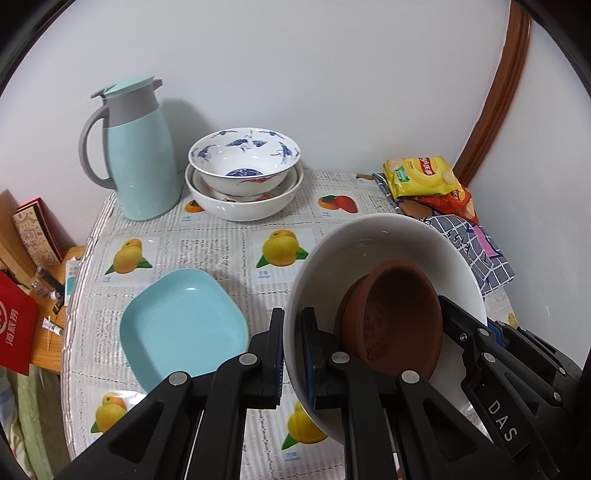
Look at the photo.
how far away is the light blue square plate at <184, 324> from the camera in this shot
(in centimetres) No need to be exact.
around 24 centimetres
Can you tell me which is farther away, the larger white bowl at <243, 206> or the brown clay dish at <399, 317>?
the larger white bowl
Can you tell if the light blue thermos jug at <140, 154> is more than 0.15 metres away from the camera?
yes
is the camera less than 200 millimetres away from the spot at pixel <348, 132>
no
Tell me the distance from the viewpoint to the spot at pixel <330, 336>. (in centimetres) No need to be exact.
around 9 centimetres
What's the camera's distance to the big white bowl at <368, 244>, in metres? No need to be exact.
around 0.12 metres
